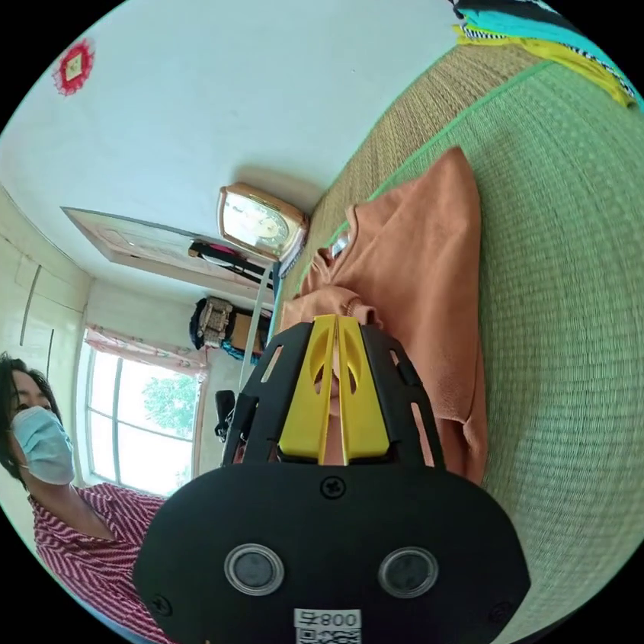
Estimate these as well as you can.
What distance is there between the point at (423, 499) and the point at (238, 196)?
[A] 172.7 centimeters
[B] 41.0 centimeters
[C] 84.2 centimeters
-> C
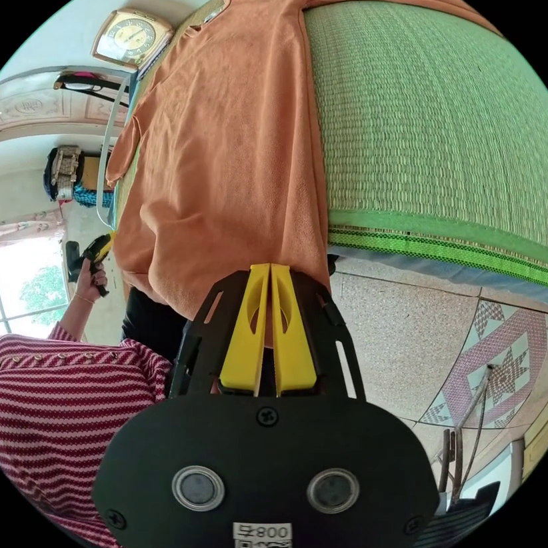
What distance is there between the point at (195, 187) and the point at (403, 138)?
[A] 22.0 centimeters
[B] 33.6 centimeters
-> A
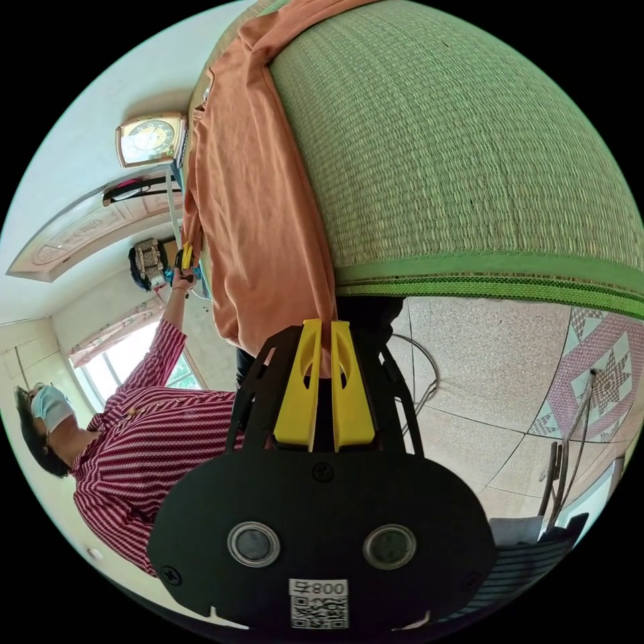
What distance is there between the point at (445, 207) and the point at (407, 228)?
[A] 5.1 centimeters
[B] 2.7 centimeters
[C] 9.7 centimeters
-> B
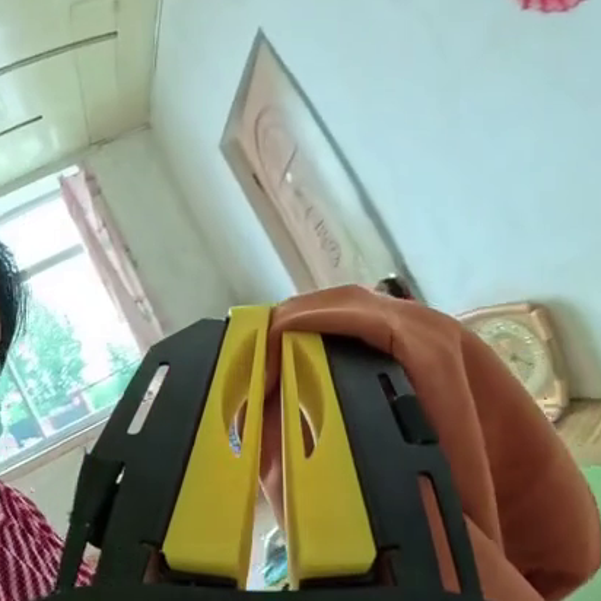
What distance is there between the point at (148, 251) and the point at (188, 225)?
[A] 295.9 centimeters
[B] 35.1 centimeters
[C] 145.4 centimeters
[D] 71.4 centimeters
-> B
